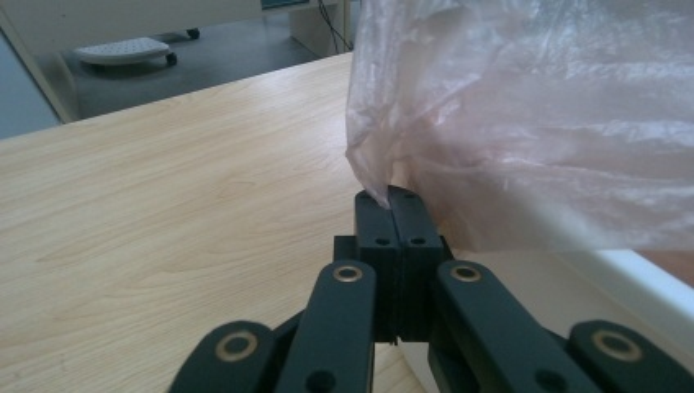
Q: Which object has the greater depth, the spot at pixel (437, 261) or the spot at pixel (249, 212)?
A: spot at pixel (249, 212)
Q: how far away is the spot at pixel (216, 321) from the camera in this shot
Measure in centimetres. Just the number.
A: 21.3
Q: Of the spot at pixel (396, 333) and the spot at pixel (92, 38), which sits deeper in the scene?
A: spot at pixel (92, 38)
